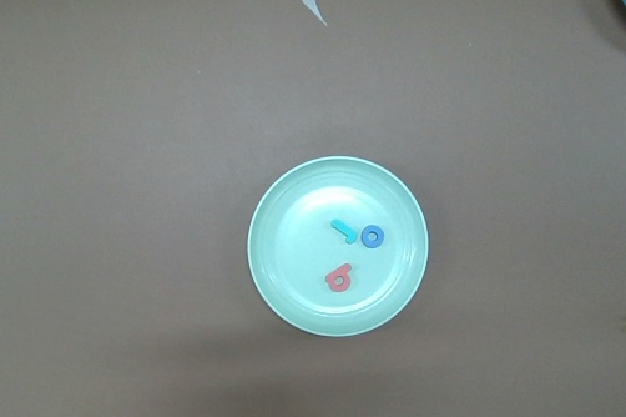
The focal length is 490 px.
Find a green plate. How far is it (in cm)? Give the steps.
Pixel: (337, 239)
Opposite edges: (248, 245), (428, 245)
Size in the image = 428 − 248 = 180 px
Real size ≈ 19.6 cm
Distance = focal length × real size ÷ size in the image = 490 × 19.6 ÷ 180 = 53.4 cm
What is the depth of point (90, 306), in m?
0.568
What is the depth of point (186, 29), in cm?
53.2
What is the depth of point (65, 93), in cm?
54.3
